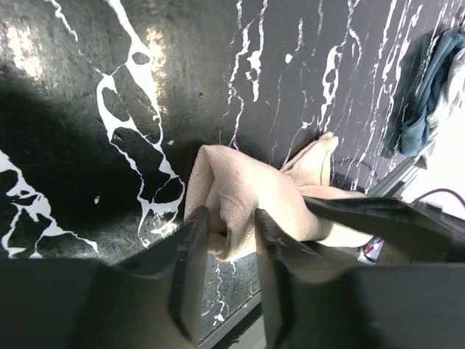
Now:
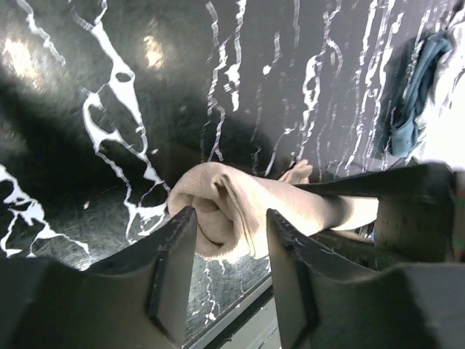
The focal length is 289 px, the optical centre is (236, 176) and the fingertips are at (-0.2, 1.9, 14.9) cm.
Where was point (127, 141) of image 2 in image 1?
[142, 130]
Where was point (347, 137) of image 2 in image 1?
[361, 134]
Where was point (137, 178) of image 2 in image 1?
[152, 171]
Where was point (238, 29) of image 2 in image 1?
[262, 11]
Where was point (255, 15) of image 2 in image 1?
out of view
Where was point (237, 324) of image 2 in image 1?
[244, 325]
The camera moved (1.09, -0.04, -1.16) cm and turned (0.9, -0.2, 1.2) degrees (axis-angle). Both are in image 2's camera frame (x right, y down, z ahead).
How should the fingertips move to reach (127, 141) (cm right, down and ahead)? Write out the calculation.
Same point in image 1: (142, 130)
Lens distortion: small
Without the rotation = (142, 130) rotated by (-0.9, 0.2, -1.2) degrees = (142, 137)
Disparity in x = 142 - 127 = 15 px
Pixels from centre = 142 - 236 = -94 px
Depth = (focal length · move right - pixels from centre · move ahead) / disparity = (289 · 1.09 - (-94) · (-1.16)) / 15 = (315.01 - 109.04) / 15 = 205.97 / 15 = 13.7 cm
Right of the camera = (x - centre x) · depth / focal length = (127 - 236) · 13.7 / 289 = -5.2 cm
Down from the camera = (y - centre y) · depth / focal length = (141 - 176) · 13.7 / 289 = -1.7 cm
Offset = (right, down, depth) - fingertips = (-5.2, -1.7, 13.7) - (-0.2, 1.9, 14.9) = (-5.0, -3.6, -1.2) cm
Is that point where the fingertips would close? no
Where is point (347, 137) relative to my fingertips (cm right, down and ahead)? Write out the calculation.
Same point in image 1: (361, 134)
Lens distortion: small, but the parallax is too slight for a reliable depth
Estimated depth ≈ 32.6 cm
Right of the camera = (x - centre x) · depth / focal length = (347 - 236) · 32.6 / 289 = 12.5 cm
Down from the camera = (y - centre y) · depth / focal length = (137 - 176) · 32.6 / 289 = -4.4 cm
Offset = (right, down, depth) - fingertips = (12.5, -4.4, 32.6) - (-0.2, 1.9, 14.9) = (12.7, -6.3, 17.7) cm
Is that point where the fingertips would close? no
